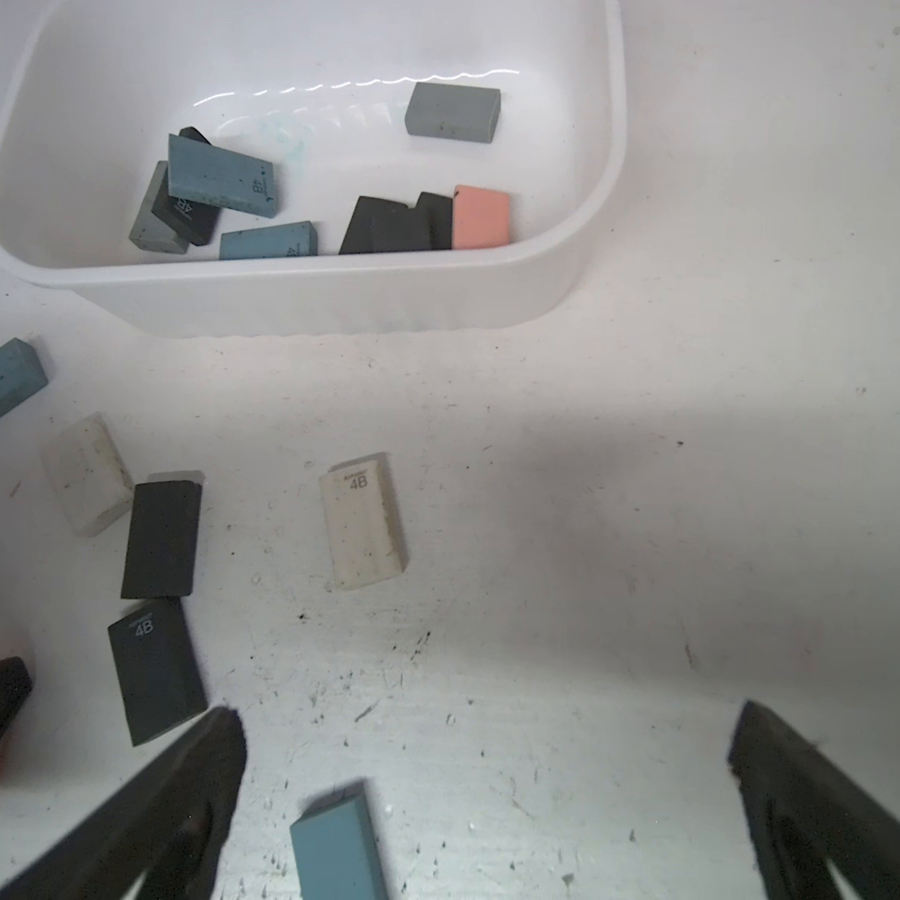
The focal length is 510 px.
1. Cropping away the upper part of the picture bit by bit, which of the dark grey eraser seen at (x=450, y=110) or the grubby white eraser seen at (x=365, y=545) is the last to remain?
the grubby white eraser
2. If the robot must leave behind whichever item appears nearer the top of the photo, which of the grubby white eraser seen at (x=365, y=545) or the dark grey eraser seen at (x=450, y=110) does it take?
the grubby white eraser
